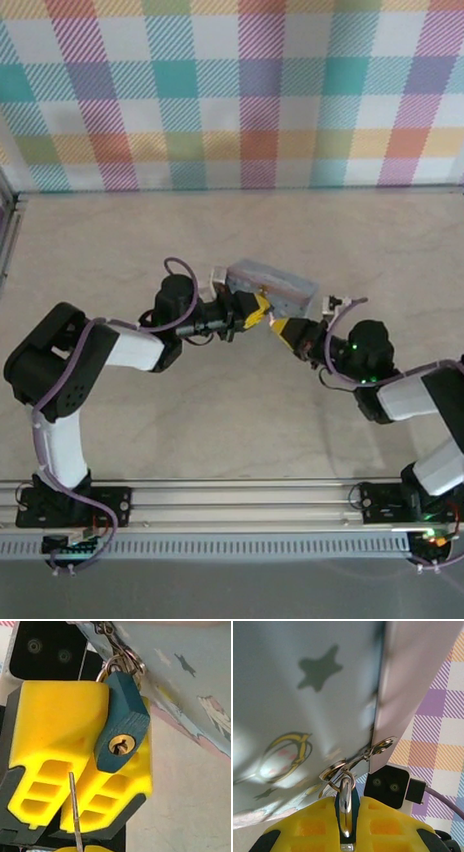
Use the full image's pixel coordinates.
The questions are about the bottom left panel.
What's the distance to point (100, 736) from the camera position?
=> approx. 11.0 cm
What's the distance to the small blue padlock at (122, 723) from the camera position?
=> approx. 10.4 cm
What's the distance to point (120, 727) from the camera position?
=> approx. 10.5 cm
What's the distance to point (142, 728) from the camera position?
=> approx. 10.7 cm
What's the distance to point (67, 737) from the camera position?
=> approx. 10.9 cm
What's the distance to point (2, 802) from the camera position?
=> approx. 12.5 cm
